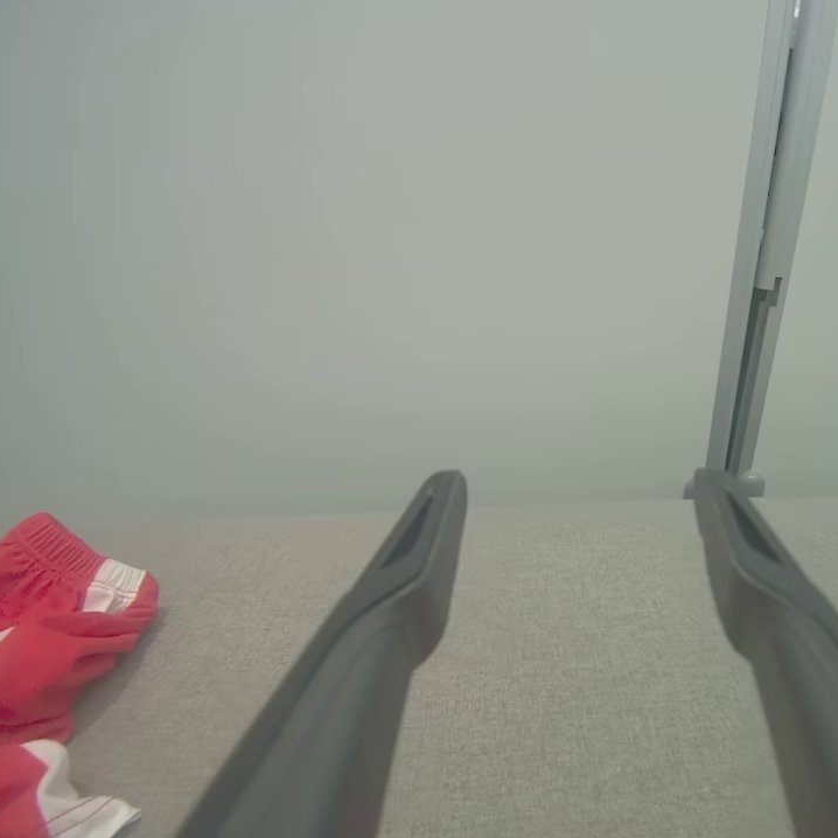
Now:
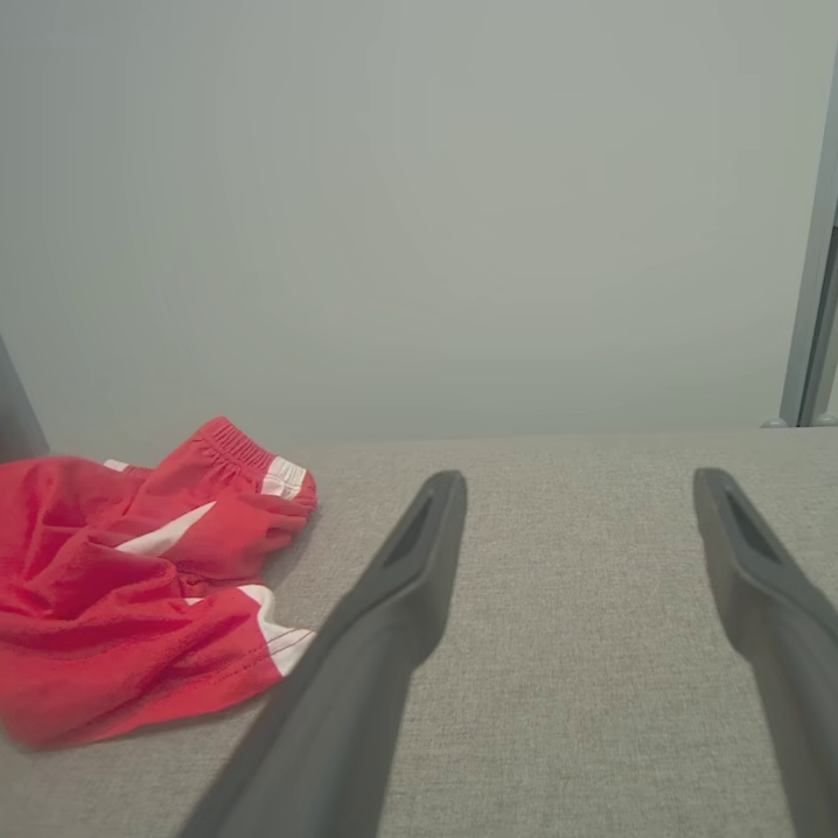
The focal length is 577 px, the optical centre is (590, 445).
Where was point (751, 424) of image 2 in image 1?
[676, 483]
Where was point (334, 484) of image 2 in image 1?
[189, 580]
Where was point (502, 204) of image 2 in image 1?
[413, 258]
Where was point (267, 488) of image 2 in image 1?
[91, 599]
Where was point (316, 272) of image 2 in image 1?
[208, 323]
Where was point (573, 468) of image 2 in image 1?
[467, 558]
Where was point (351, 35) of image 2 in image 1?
[249, 77]
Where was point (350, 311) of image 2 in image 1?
[246, 364]
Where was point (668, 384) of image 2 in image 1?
[590, 443]
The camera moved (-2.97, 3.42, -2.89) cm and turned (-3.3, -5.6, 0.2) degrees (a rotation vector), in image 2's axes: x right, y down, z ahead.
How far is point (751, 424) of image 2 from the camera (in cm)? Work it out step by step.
In image 1: (676, 483)
Lens distortion: small
Without the rotation = (676, 483) rotated by (3.3, 5.6, -0.2) degrees = (735, 450)
Parallax in y = 450 - 424 = 26 px
Pixels from centre = 450 - 445 = 5 px
Depth = (focal length × move down - pixels from centre × move ahead) / parallax = (577 × 3.42 - 5 × (-2.89)) / 26 = (1973.34 - (-14.45)) / 26 = 1987.79 / 26 = 76.5 cm
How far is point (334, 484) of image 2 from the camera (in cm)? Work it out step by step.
In image 1: (189, 580)
Lens distortion: too large to triangulate
Depth ≈ 38.8 cm
